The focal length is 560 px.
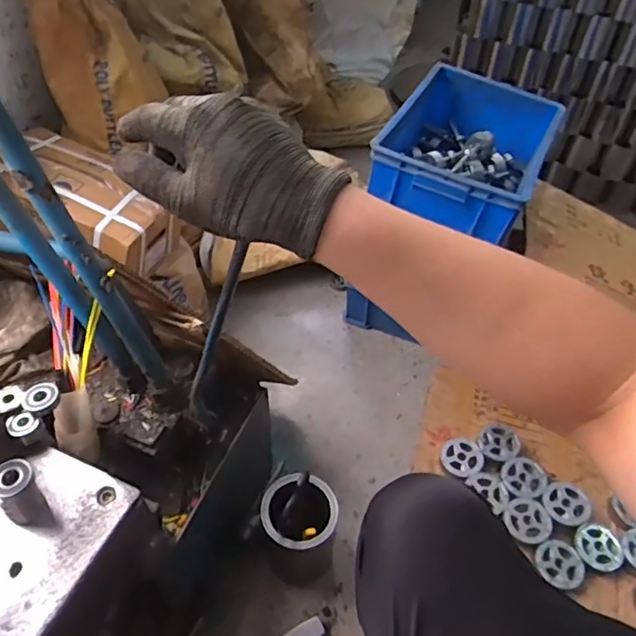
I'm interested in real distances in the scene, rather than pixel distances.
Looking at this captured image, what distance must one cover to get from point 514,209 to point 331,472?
1.981 feet

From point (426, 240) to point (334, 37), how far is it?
1.83 meters

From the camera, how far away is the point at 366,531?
0.58 metres

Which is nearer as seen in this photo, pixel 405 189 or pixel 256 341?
pixel 405 189

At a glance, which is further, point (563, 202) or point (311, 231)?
point (563, 202)

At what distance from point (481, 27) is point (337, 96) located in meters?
0.52

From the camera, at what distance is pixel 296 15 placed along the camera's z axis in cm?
152.7

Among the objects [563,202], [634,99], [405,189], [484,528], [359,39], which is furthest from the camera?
[359,39]

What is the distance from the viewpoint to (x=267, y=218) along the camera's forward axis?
0.36 m

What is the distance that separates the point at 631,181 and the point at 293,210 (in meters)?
1.62

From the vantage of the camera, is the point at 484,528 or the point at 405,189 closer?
the point at 484,528

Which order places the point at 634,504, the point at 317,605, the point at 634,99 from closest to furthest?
the point at 634,504, the point at 317,605, the point at 634,99

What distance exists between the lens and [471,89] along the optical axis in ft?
4.18

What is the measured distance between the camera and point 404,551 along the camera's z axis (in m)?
0.53

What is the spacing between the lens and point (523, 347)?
0.38m

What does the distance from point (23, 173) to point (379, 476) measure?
83.4 centimetres

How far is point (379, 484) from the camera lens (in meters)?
1.08

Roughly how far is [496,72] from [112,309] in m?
1.43

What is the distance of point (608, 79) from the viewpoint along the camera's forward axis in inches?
59.61

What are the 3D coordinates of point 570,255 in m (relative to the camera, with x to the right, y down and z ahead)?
(0.529, -0.132, 1.196)

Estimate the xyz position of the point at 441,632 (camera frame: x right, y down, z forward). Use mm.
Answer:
(112, 284, 506)

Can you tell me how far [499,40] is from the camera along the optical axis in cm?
156.6

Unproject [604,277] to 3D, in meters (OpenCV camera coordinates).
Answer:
(0.604, -0.085, 1.207)
